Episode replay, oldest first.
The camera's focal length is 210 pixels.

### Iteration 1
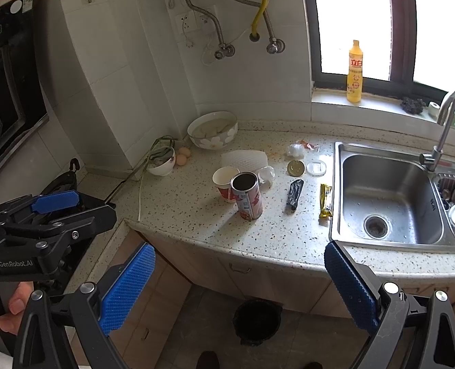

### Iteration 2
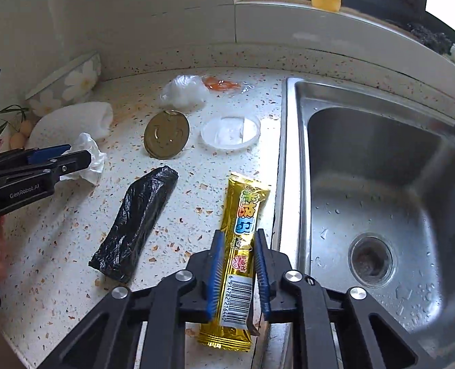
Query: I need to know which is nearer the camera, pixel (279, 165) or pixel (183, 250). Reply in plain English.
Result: It looks like pixel (183, 250) is nearer.
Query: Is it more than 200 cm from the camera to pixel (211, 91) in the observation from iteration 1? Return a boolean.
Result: False
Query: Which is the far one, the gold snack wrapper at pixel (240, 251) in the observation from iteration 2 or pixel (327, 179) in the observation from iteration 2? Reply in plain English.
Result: Pixel (327, 179) in the observation from iteration 2.
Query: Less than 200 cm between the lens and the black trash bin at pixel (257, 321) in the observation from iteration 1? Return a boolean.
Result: True
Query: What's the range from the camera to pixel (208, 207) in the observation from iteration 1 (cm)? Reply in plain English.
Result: It's about 62.0 cm away.
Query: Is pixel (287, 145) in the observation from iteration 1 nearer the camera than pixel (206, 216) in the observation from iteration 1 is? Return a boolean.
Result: False
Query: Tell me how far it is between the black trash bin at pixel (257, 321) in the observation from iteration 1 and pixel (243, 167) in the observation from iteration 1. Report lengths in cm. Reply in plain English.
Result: Roughly 77.5 cm.
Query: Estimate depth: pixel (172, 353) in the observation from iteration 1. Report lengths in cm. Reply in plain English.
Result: It's roughly 90.2 cm from the lens.
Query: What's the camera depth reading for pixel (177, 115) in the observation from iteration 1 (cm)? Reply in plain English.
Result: Depth: 79.3 cm.
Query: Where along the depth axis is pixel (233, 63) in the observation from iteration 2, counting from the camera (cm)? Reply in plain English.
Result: Pixel (233, 63) in the observation from iteration 2 sits about 35.0 cm away.
